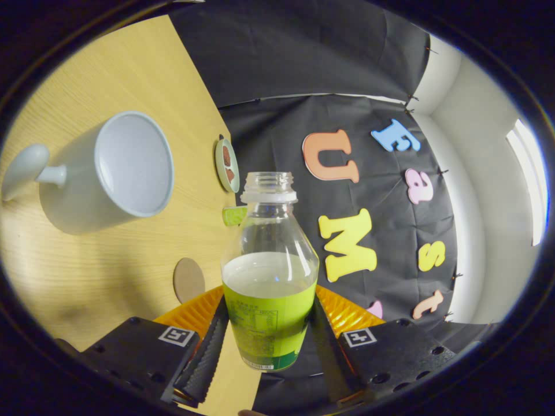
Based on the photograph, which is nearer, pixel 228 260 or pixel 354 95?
pixel 228 260

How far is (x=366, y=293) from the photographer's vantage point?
29.05 inches

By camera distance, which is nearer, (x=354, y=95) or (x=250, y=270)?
(x=250, y=270)

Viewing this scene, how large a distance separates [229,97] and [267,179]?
0.954 m

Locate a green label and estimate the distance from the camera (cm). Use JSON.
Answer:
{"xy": [270, 327], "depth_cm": 9.3}

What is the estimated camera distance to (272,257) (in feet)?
0.320

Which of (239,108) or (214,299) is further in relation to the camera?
(239,108)

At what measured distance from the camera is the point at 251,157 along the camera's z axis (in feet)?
2.659

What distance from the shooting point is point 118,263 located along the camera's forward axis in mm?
144

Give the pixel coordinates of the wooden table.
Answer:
[127,260]

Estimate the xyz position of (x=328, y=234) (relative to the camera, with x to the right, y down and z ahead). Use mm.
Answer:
(222, 134, 789)

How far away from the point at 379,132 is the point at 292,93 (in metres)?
0.560

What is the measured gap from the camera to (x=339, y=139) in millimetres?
857

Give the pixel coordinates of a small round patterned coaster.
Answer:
(227, 164)

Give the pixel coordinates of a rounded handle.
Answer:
(32, 163)

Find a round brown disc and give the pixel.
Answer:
(188,280)

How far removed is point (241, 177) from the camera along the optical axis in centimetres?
79.9

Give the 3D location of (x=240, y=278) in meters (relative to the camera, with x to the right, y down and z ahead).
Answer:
(-0.020, 0.045, 0.095)

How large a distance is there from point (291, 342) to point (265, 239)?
0.096 meters

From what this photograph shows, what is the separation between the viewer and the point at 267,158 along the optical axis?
2.668 ft

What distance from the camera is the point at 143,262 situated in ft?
0.617

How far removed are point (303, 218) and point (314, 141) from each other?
0.427m
